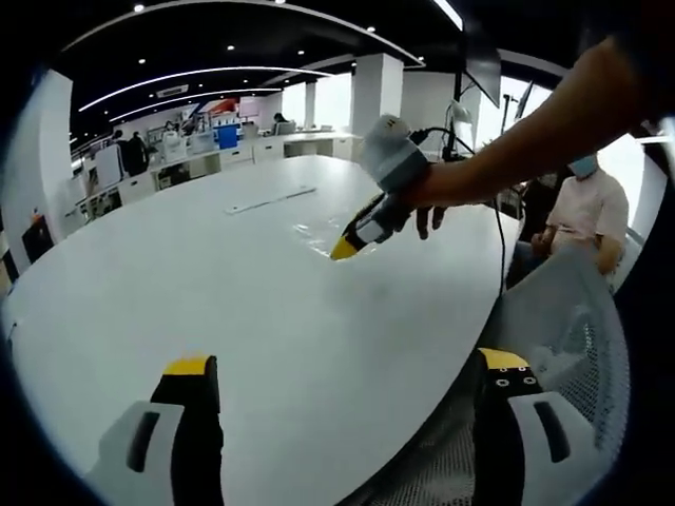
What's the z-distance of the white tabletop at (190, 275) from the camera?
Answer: About 32.0 centimetres.
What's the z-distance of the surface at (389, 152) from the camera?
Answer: About 22.7 centimetres.
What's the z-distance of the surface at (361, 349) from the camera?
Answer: About 23.7 centimetres.
